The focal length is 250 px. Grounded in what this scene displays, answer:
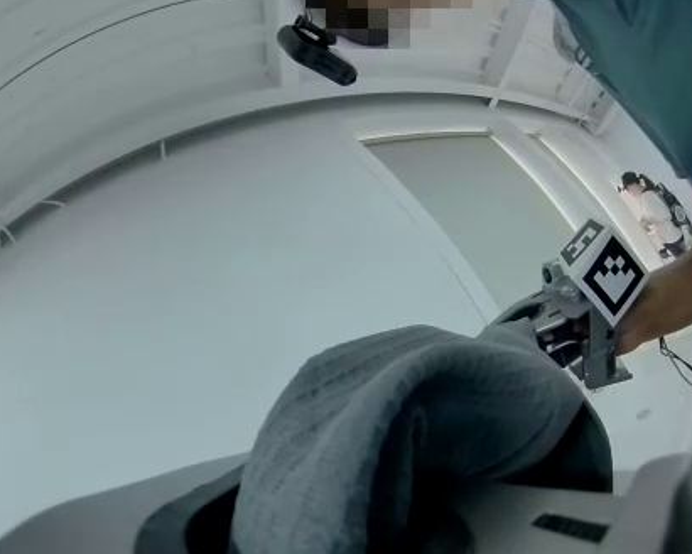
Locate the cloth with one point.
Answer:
(405,458)

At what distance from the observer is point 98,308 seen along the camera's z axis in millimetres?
670

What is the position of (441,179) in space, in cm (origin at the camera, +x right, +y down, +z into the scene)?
(55.1, -55.8, 145.7)

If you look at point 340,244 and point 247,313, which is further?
point 340,244

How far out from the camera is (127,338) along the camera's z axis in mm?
652

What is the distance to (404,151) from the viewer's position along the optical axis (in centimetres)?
153.7

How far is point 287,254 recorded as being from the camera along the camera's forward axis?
91.4 cm

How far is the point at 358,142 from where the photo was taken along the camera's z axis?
1.35 m

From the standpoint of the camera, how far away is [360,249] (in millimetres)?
977

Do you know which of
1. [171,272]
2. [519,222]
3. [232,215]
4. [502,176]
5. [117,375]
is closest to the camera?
[117,375]

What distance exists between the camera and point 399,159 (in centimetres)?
147.7

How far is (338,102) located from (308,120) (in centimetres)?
38.0

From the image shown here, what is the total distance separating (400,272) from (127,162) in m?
1.47

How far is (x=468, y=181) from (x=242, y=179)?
4.227ft

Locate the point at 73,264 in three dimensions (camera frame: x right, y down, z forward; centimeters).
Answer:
(-114.0, -11.1, 71.5)

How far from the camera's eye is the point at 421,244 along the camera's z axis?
1046 millimetres

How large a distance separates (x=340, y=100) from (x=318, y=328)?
5.265ft

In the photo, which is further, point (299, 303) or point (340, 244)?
point (340, 244)
